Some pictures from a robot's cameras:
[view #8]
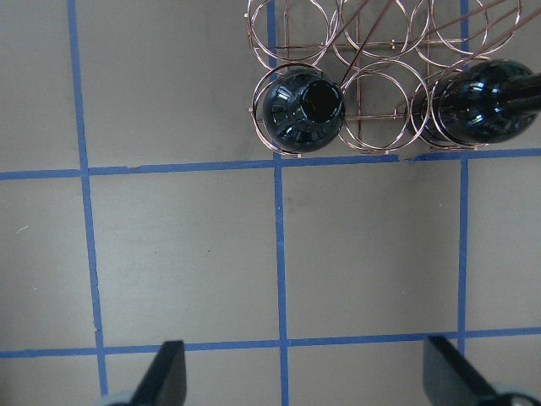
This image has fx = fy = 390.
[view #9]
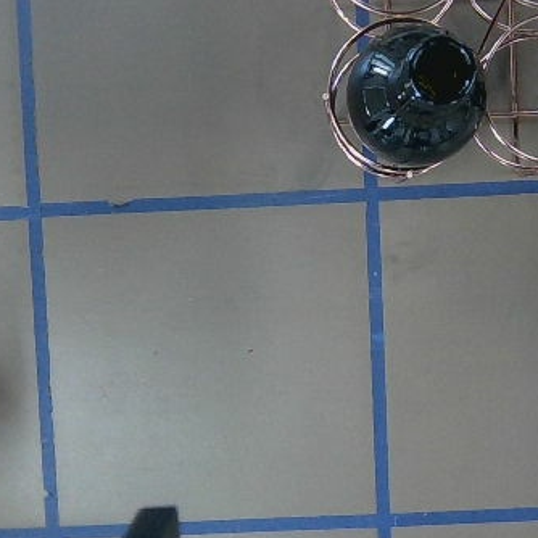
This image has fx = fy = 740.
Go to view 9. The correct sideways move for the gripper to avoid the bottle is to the left.
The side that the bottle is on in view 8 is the right.
